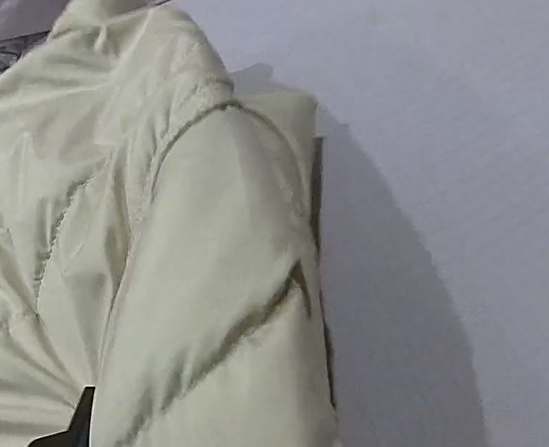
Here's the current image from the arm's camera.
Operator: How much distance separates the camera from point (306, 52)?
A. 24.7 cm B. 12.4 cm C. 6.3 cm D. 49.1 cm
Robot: A. 24.7 cm
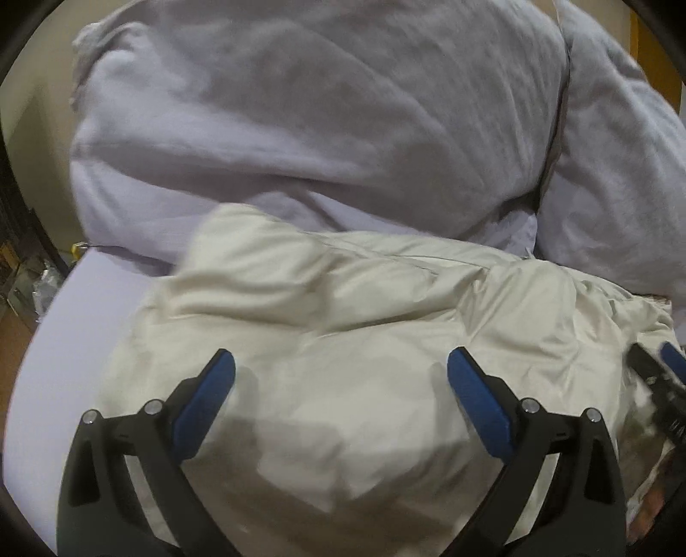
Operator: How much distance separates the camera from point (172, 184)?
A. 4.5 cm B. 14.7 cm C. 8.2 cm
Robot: B. 14.7 cm
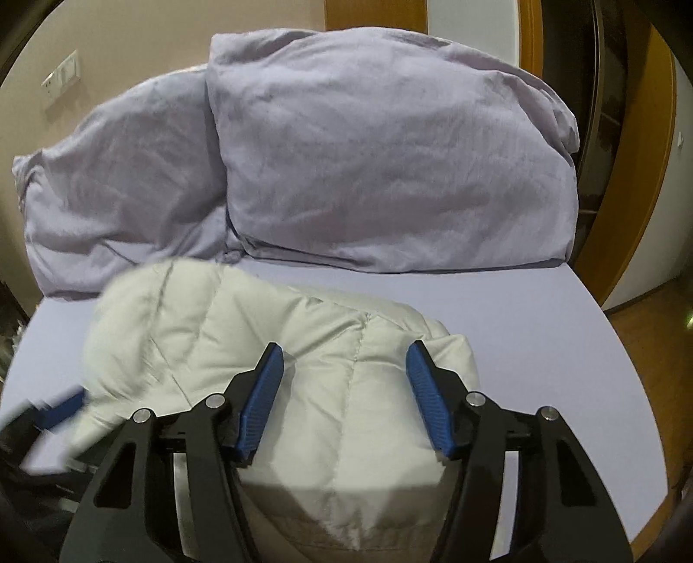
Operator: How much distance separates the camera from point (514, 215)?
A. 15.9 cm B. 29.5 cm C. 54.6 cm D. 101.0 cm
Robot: B. 29.5 cm
